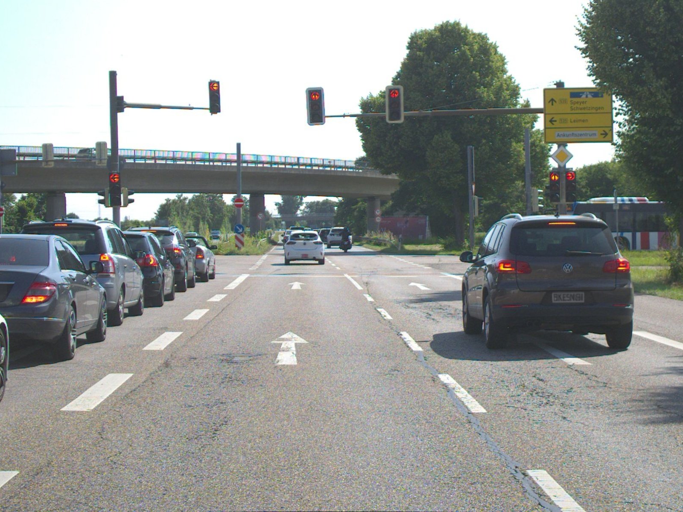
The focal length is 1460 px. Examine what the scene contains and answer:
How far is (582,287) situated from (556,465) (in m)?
8.01

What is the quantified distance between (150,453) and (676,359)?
8.94 m

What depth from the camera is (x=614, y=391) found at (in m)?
13.6

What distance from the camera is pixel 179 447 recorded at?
10.0 metres

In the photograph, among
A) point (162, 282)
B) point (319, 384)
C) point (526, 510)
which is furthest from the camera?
point (162, 282)

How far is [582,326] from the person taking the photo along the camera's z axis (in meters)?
17.2

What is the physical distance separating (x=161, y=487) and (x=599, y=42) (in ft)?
112

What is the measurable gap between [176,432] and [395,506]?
10.7ft

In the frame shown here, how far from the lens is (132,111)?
4883 cm

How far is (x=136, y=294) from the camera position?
900 inches

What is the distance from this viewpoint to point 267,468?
9180mm

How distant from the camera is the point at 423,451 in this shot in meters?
9.87

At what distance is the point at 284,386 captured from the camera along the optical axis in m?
13.8

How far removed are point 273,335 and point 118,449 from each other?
10117 mm

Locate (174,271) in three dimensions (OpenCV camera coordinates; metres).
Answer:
(-3.22, 0.30, 28.19)

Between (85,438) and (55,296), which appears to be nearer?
(85,438)

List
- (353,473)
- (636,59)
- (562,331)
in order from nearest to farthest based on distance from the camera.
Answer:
1. (353,473)
2. (562,331)
3. (636,59)

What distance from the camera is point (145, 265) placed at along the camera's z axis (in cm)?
2382

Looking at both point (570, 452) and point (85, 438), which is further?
point (85, 438)

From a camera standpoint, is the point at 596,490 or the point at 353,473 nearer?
the point at 596,490

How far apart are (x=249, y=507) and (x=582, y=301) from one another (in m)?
9.77

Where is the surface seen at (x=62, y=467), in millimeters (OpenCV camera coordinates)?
(-1742, 1315, 9146)

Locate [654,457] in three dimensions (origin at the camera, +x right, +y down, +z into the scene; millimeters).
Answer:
(2060, 1319, 9647)
